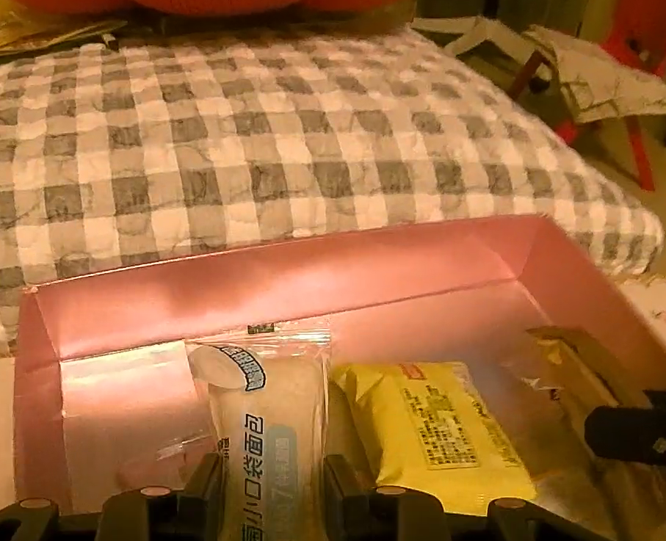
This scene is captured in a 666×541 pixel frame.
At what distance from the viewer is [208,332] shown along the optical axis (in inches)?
9.18

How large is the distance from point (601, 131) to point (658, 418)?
1.471m

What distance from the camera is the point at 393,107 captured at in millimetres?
284

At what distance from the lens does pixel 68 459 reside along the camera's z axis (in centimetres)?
17.8

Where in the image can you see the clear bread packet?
[269,466]

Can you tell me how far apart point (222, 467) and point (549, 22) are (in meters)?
2.234

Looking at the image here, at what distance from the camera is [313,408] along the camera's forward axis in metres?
0.153

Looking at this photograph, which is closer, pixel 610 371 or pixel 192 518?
pixel 192 518

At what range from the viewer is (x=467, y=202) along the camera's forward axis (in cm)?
27.2

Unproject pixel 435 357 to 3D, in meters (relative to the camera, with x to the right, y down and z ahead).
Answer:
(0.047, 0.038, 0.244)

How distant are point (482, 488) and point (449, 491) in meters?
0.012

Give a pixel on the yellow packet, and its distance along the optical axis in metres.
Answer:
(437, 426), 0.172 metres

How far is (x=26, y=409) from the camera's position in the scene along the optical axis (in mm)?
151

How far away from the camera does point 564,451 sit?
205 millimetres

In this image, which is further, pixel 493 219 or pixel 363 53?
pixel 363 53

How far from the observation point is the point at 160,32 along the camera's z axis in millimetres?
340

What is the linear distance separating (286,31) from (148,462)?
0.993 ft

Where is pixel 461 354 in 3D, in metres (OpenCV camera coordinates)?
(0.060, 0.038, 0.247)

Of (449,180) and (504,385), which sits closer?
(504,385)
